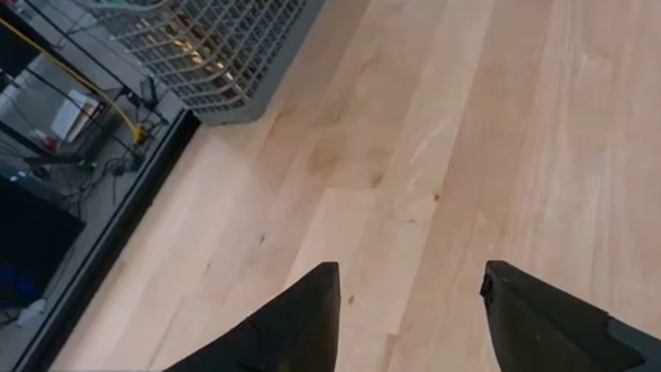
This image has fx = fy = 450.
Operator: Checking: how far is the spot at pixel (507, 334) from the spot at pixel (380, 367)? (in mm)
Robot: 167 mm.
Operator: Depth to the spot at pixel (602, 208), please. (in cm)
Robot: 22.5 cm.
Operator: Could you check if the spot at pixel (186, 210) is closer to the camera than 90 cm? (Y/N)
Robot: Y.
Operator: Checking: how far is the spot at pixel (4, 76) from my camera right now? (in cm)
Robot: 251.3 cm.
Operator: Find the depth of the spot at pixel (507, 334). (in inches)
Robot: 3.4 in.
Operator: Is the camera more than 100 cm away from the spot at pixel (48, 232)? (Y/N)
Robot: Y.
